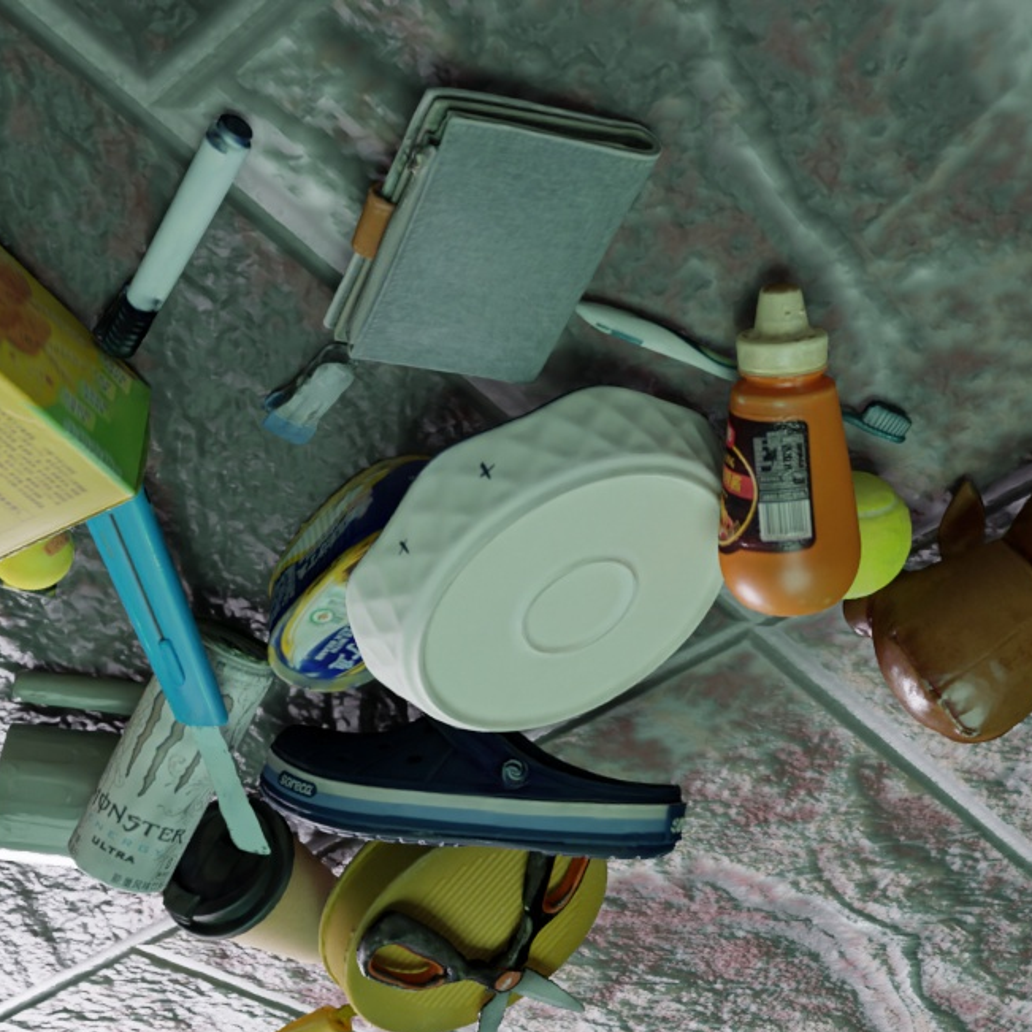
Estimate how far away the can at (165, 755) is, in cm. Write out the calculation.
Edges: (236, 632), (105, 884)
True size across the view ≈ 15.4 cm
Size in pixels = sqrt((236 - 105)^2 + (884 - 632)^2) = 284 px
Focal length ≈ 1450 px
Distance from the camera = focal length * true size / size in pixels = 1450 * 15.4 / 284 = 78.6 cm
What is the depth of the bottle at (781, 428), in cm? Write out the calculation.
Edges: (789, 281), (789, 616)
True size across the view ≈ 15.3 cm
Size in pixels = 616 - 281 = 335 px
Distance from the camera = focal length * true size / size in pixels = 1450 * 15.3 / 335 = 66.2 cm
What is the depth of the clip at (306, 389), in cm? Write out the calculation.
Edges: (344, 344), (275, 435)
True size across the view ≈ 5.2 cm
Size in pixels = sqrt((344 - 275)^2 + (435 - 344)^2) = 114 px
Distance from the camera = focal length * true size / size in pixels = 1450 * 5.2 / 114 = 66.1 cm
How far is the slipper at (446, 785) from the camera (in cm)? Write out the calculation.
Edges: (265, 764), (685, 810)
True size across the view ≈ 24.2 cm
Size in pixels = sqrt((685 - 265)^2 + (810 - 764)^2) = 423 px
Distance from the camera = focal length * true size / size in pixels = 1450 * 24.2 / 423 = 83.0 cm
